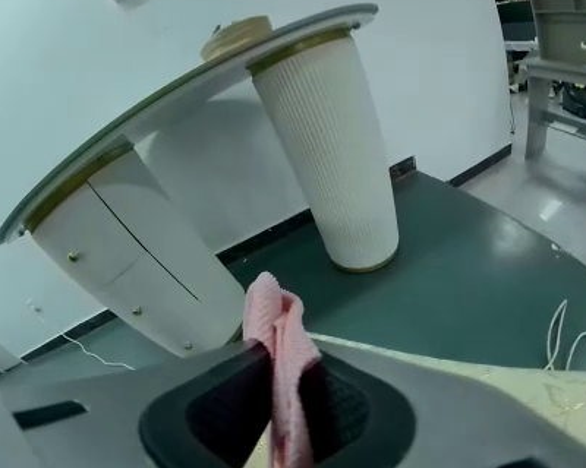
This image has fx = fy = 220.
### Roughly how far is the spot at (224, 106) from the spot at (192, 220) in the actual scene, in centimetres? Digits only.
54.9

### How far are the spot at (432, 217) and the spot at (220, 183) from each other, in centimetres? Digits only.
95.0

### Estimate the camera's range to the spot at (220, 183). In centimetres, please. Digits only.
95.7

